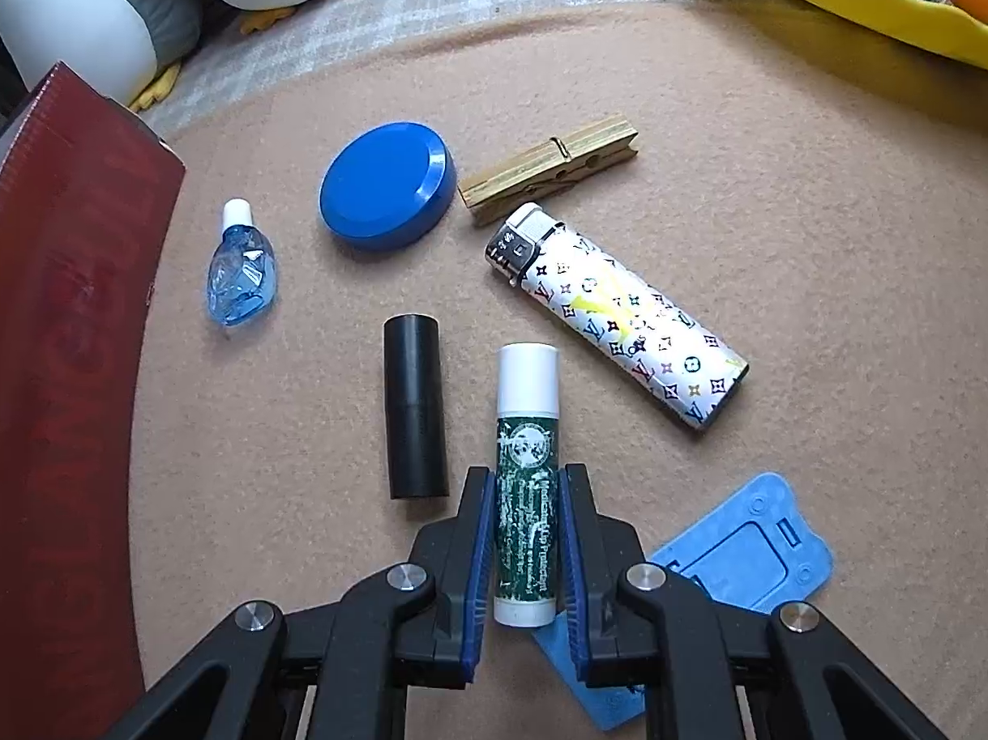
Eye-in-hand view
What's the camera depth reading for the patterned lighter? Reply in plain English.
The camera's distance to the patterned lighter comes out to 14.0 centimetres.
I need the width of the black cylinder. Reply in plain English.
For the black cylinder, the width is 1.6 centimetres.
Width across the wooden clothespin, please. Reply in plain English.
The span of the wooden clothespin from edge to edge is 1.7 centimetres.
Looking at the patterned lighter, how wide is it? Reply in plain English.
From the image, the width of the patterned lighter is estimated at 2.2 centimetres.
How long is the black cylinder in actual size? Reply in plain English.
At its longest, the black cylinder measures roughly 5.1 centimetres.
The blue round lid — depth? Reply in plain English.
From where the picture was taken, the blue round lid is about 15.9 centimetres away.
